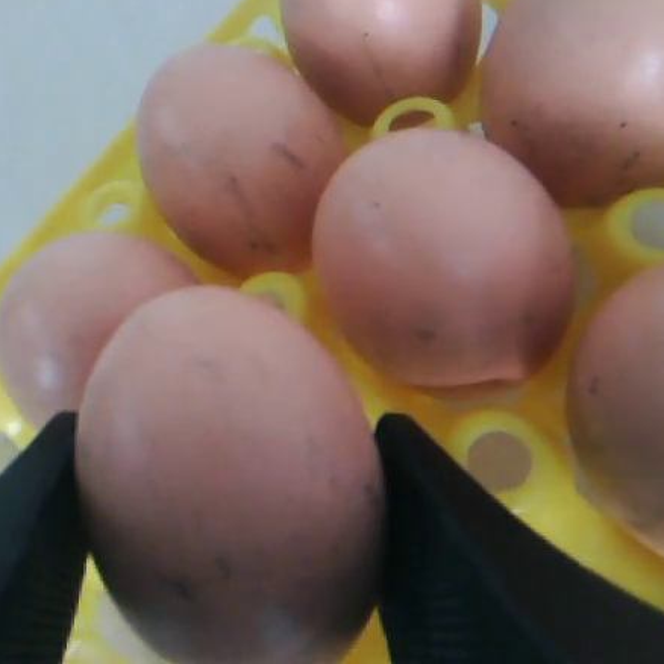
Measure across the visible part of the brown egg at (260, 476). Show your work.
Actual size ≈ 3.9 cm
Edge pixels: (78, 476), (381, 476)
Size in pixels = 381 − 78 = 303 px
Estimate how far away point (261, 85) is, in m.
0.14
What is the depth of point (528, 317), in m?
0.12
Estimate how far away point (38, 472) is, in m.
0.10
